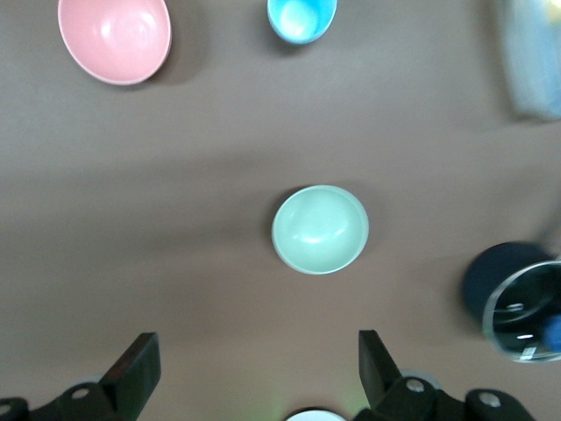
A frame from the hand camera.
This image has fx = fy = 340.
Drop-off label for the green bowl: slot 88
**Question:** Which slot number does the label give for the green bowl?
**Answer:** Slot 88

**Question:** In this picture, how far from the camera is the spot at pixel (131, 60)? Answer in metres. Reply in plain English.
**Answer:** The spot at pixel (131, 60) has a depth from the camera of 0.458 metres.

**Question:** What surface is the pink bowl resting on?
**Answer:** The pink bowl is resting on a plain grey-brown surface.

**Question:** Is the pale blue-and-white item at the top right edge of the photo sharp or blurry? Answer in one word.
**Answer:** Blurry

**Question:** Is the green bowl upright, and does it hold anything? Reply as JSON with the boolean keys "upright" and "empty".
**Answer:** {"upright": true, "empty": true}

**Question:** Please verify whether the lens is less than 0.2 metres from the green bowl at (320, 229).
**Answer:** no

